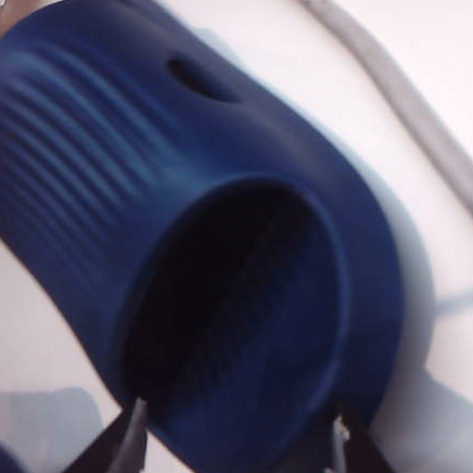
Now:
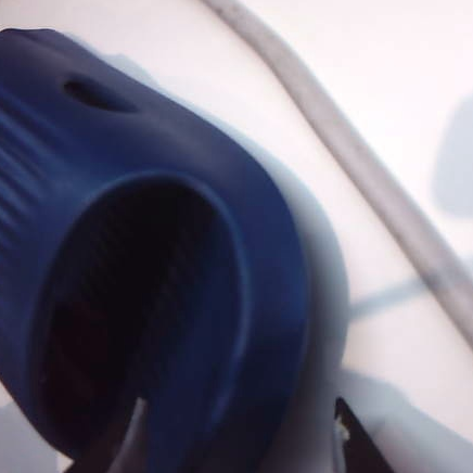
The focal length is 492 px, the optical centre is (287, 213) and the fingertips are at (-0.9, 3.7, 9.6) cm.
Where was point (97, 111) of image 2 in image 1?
[202, 98]
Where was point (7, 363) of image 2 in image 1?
[91, 328]
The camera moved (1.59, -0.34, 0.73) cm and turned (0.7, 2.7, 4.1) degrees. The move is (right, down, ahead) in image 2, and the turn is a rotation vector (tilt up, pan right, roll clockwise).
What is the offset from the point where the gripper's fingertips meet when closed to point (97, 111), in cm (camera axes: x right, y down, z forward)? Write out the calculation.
Same point in image 1: (202, 98)
Lens distortion: small
Without the rotation = (202, 98) rotated by (-0.7, -2.7, -4.1) degrees = (170, 110)
Parallax in x = 170 - 97 = 73 px
Pixels from centre = 170 - 287 = -117 px
Depth = (focal length × move right - pixels from centre × move ahead) / parallax = (492 × 1.59 - (-117) × 0.73) / 73 = (782.28 - (-85.41)) / 73 = 867.69 / 73 = 11.9 cm
Right of the camera = (x - centre x) × depth / focal length = (97 - 287) × 11.9 / 492 = -4.6 cm
Down from the camera = (y - centre y) × depth / focal length = (111 - 213) × 11.9 / 492 = -2.5 cm
Offset = (right, down, depth) - fingertips = (-4.6, -2.5, 11.9) - (-0.9, 3.7, 9.6) = (-3.7, -6.2, 2.3) cm
Between the fingers? no
